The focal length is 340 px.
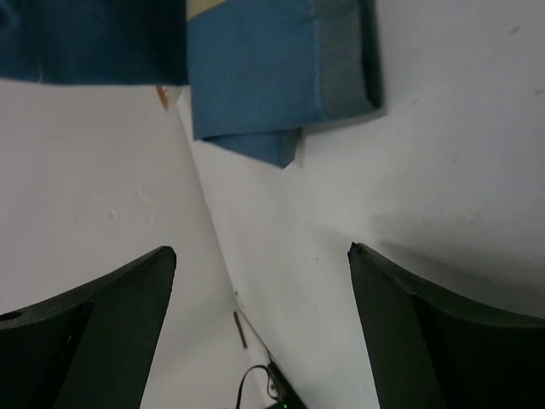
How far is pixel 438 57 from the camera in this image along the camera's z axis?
0.326 feet

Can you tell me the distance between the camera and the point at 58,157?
1.926 feet

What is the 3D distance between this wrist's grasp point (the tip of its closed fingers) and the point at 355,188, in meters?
0.056

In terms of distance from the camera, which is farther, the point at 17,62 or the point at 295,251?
the point at 295,251

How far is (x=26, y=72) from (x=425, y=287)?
0.674ft

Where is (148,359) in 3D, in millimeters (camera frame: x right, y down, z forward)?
(-44, 53, 117)

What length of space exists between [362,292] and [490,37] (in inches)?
3.58

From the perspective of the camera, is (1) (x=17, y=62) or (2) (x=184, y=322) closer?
(1) (x=17, y=62)

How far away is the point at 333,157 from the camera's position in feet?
0.579

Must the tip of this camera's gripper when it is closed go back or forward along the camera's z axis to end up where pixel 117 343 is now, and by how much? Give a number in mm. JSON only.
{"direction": "back", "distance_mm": 55}

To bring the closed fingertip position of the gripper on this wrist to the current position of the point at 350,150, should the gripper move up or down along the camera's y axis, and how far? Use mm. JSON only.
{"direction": "up", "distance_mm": 46}

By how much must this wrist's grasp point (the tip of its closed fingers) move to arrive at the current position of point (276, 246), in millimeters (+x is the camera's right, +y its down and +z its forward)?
(7, 20, 180)

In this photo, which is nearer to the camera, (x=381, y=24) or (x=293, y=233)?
(x=381, y=24)

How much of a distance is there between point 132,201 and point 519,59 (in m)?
0.645

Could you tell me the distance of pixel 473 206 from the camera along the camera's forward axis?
0.104m

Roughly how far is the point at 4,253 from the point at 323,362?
1.928 feet

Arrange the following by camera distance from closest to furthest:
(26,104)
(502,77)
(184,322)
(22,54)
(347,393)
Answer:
(502,77)
(22,54)
(347,393)
(26,104)
(184,322)

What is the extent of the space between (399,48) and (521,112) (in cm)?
4.6

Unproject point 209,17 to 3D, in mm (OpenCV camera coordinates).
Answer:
(-32, -94, 165)

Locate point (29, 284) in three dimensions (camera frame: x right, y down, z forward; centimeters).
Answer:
(-44.0, 13.9, 59.8)

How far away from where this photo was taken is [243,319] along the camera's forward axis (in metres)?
0.715

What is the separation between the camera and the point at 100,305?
0.085 m

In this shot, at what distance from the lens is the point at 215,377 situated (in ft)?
2.421

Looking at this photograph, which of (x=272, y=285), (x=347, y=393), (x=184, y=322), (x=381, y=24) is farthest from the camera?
(x=184, y=322)

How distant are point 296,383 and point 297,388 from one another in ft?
0.049

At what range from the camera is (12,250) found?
583 mm

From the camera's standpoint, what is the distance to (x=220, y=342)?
731 millimetres
